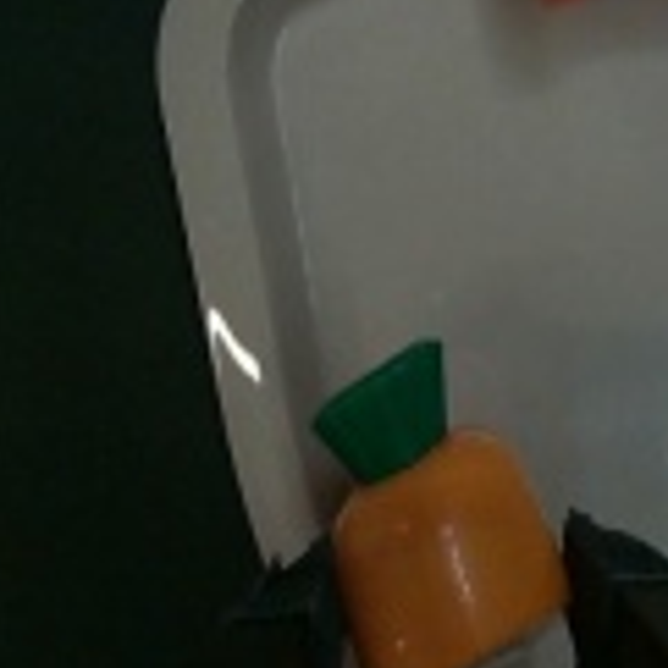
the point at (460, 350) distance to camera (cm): 19
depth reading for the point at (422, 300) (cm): 19
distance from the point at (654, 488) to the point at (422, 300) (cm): 6
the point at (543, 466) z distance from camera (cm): 18
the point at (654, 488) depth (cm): 18
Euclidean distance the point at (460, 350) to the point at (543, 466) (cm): 3
